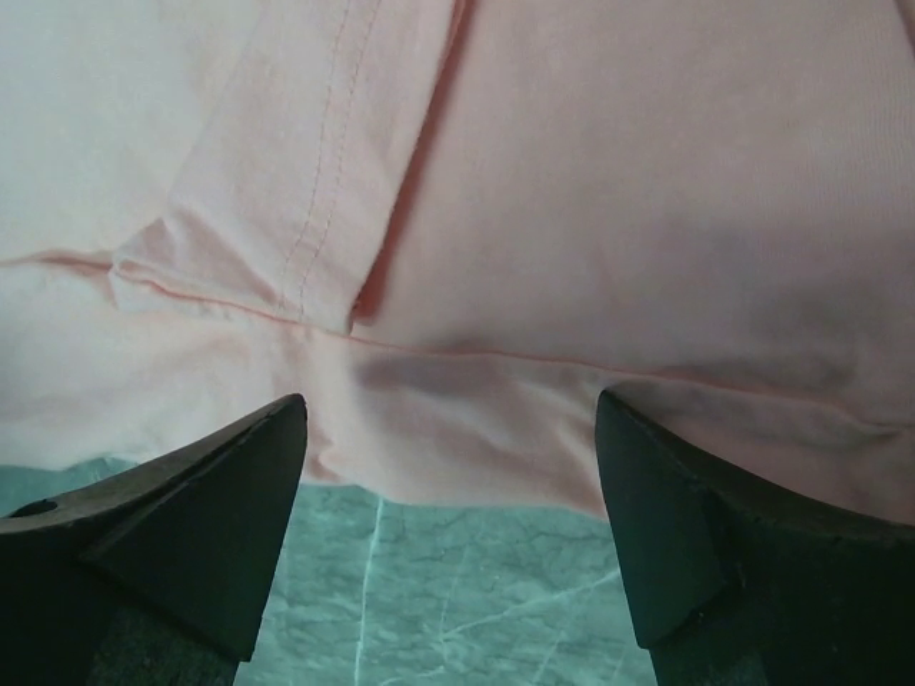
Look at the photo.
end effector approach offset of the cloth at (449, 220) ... 3.4 cm
